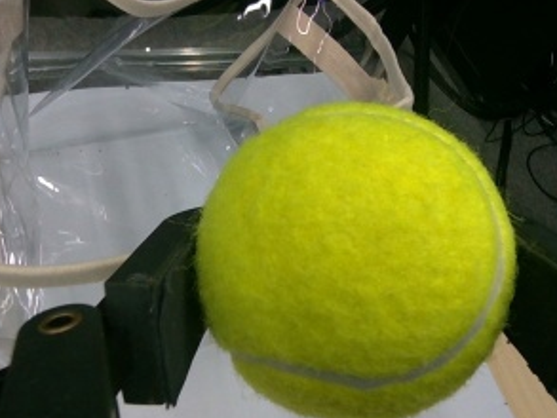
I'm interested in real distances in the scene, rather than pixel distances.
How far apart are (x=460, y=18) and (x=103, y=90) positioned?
144.6 cm

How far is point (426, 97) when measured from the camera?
1420mm

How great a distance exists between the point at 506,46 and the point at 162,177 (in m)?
1.42

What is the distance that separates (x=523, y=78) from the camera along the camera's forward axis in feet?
4.52

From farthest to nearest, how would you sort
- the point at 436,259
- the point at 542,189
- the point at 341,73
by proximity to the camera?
the point at 542,189 > the point at 341,73 > the point at 436,259

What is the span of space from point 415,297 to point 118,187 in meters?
0.35

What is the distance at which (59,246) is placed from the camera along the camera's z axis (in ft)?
1.12

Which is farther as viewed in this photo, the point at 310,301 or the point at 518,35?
the point at 518,35

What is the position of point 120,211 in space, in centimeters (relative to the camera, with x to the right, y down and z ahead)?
(-13.4, 0.3, 36.5)

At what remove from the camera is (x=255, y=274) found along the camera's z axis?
73mm

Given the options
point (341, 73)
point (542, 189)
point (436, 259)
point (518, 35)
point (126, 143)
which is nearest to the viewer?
point (436, 259)

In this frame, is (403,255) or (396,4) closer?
(403,255)

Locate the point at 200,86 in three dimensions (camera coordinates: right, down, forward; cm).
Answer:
(-8.1, -12.8, 44.0)

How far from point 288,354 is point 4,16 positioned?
0.26 m

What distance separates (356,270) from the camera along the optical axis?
0.221 feet

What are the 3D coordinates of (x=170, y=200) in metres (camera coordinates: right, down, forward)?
(-0.096, -0.008, 0.380)

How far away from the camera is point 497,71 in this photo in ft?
4.70

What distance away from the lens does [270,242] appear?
0.236 ft

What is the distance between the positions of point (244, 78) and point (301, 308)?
0.35 meters

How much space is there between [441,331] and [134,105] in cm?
39.8

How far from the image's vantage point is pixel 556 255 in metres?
0.07

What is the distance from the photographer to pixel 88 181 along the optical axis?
0.37 m

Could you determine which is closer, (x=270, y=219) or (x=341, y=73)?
(x=270, y=219)
